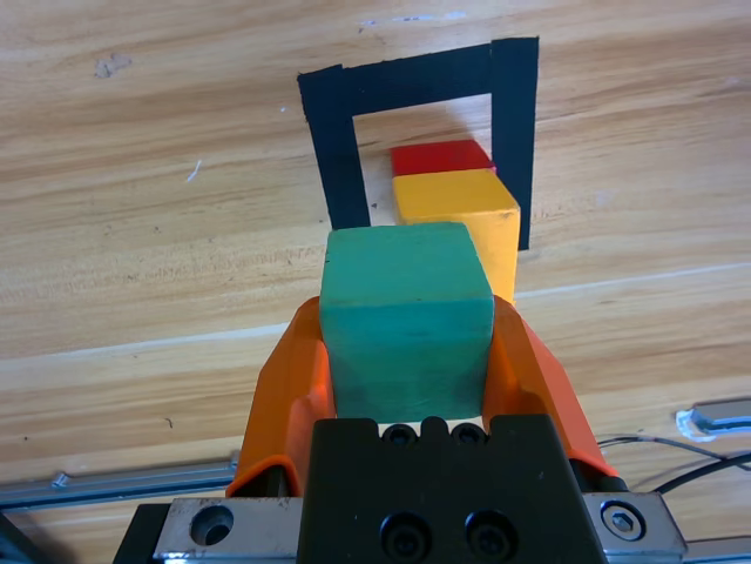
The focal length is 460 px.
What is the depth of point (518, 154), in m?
0.218
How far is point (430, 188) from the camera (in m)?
0.168
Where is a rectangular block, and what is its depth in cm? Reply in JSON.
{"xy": [405, 293], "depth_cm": 10.9}
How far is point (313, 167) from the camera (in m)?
0.219
